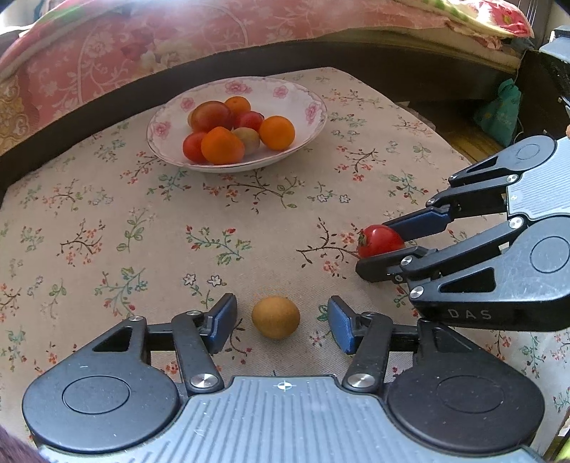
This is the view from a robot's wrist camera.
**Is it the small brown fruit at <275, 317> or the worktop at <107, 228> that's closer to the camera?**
small brown fruit

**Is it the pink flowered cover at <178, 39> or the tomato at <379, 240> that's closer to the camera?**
tomato

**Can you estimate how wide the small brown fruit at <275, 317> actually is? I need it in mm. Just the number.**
27

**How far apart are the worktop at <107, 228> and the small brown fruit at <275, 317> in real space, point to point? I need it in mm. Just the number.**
170

